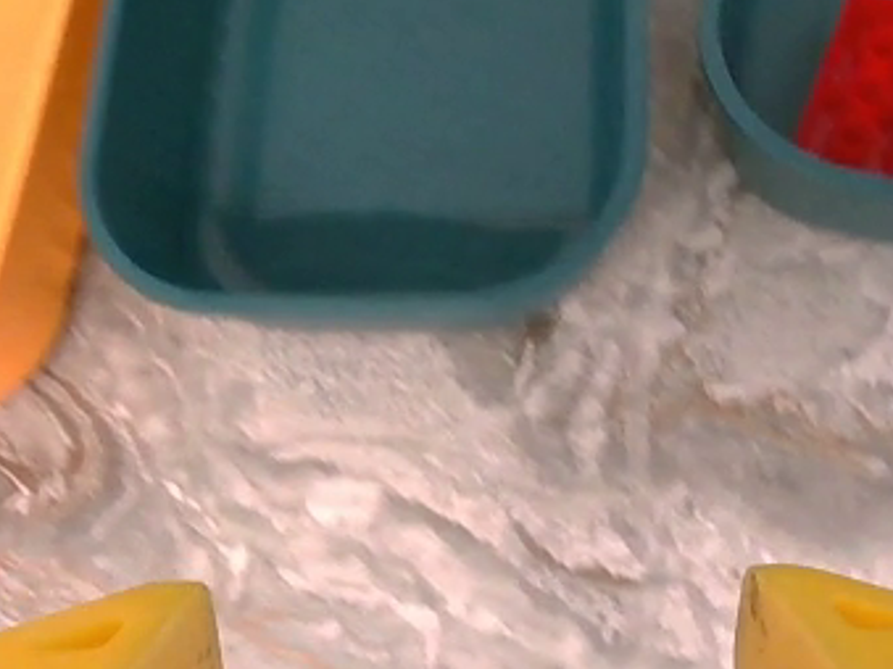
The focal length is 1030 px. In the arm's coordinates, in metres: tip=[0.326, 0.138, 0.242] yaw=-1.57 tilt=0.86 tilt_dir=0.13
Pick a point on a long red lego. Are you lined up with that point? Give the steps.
Long red lego: pixel (873, 85)
Spot straight below the gripper: (594, 657)
Offset right in the image ≈ 0.098 m
Offset up in the image ≈ 0.162 m
Image right, in the arm's axes = (cos(yaw), sin(yaw)) = (cos(-1.57), sin(-1.57)) = (0.001, -1.000)
Image up, in the arm's axes = (-sin(yaw), cos(yaw)) = (1.000, 0.001)
Move = offset right × image right + offset up × image up = 0.098 × (0.001, -1.000) + 0.162 × (1.000, 0.001) = (0.162, -0.098) m
New position = tip + move = (0.326, 0.138) + (0.162, -0.098) = (0.488, 0.040) m
Distance to move = √(0.162² + (-0.098)²) = 0.189 m
Lined up (within 0.02 m)? 0.189 ≥ 0.02, so no
